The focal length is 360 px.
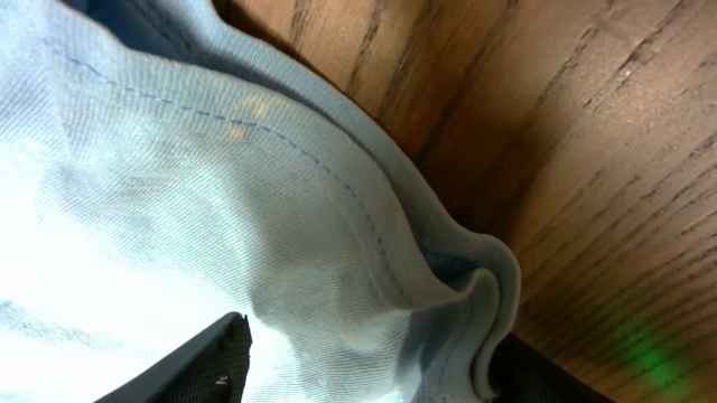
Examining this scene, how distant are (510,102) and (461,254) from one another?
3.3cm

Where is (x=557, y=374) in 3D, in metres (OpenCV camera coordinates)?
(0.035, 0.030, 0.061)

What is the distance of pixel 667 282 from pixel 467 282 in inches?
1.65

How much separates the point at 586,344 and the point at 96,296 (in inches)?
5.64

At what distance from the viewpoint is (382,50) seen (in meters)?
0.061

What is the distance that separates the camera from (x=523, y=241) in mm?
77

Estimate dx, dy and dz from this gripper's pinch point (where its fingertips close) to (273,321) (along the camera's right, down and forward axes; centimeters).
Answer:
(-2.4, 0.1, 1.1)

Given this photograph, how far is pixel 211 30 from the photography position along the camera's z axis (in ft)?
0.198

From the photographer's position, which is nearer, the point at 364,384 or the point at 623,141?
the point at 623,141

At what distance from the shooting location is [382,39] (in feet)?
0.198

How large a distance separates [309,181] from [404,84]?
0.089 feet

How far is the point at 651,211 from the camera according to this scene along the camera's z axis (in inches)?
2.67

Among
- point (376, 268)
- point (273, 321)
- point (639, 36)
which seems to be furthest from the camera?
point (273, 321)

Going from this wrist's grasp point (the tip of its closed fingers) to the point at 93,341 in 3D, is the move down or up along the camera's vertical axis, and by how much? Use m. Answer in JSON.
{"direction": "down", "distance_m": 0.018}

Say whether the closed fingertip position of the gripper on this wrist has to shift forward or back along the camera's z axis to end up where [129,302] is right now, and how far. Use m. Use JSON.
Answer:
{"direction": "forward", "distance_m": 0.020}

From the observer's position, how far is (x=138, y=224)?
3.57 inches

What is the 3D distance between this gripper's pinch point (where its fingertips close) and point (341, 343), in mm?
12

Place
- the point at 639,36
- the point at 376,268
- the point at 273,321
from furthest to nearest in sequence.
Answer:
1. the point at 273,321
2. the point at 376,268
3. the point at 639,36

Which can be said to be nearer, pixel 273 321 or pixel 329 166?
pixel 329 166

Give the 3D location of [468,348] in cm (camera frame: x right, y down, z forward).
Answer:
(2.6, 3.4, 8.2)

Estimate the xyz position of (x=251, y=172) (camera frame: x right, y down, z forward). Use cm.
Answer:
(-2.2, -0.6, 7.7)

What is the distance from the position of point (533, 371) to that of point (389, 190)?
0.135 feet

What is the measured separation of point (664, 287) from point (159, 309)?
134mm

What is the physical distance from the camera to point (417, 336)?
0.304 ft

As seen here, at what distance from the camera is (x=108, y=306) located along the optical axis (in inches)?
4.64

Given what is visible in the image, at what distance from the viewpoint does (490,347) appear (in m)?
0.078

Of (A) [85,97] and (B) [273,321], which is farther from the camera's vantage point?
(B) [273,321]
